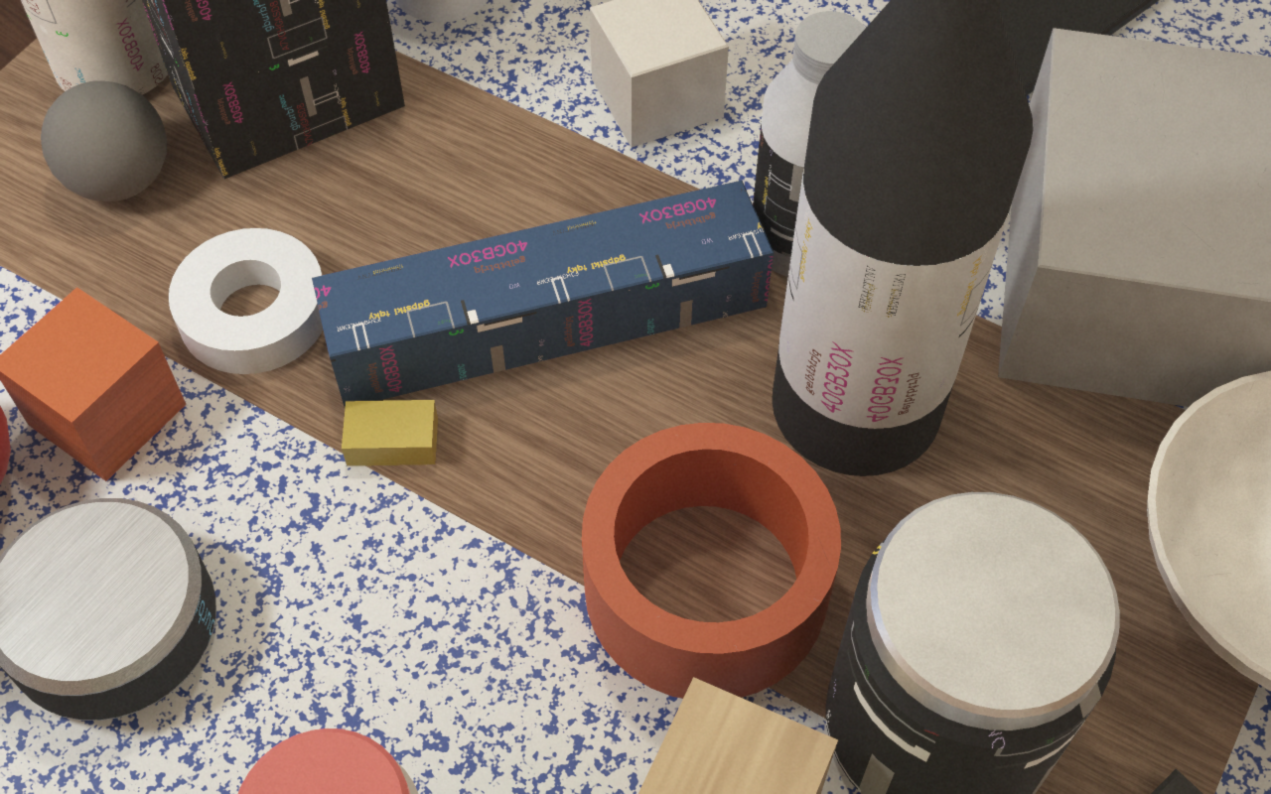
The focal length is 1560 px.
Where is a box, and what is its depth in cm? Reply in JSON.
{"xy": [543, 292], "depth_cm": 67.5}
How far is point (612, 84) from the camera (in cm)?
76.9
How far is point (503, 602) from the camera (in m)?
0.643
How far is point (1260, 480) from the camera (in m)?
0.666
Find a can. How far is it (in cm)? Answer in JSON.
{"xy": [103, 608], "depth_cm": 60.3}
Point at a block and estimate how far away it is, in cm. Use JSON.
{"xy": [90, 383], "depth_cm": 64.2}
